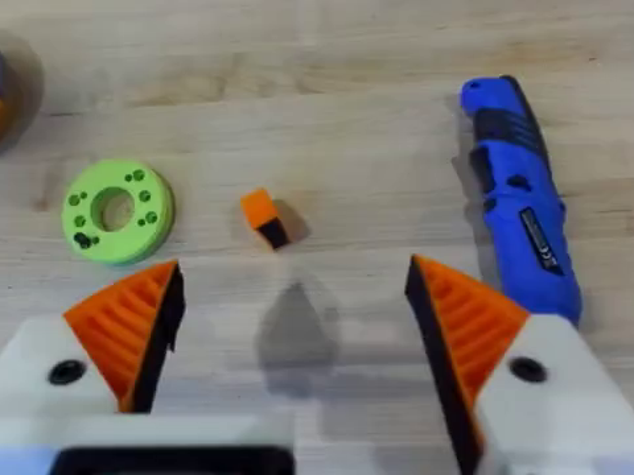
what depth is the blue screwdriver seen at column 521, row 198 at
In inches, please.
13.8 in
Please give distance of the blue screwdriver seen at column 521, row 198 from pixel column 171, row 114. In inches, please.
11.5 in
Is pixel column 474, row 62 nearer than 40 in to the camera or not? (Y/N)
Y
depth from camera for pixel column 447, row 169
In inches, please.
15.7 in
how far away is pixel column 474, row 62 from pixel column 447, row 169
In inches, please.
3.8 in
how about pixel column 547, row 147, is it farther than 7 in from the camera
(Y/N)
Y
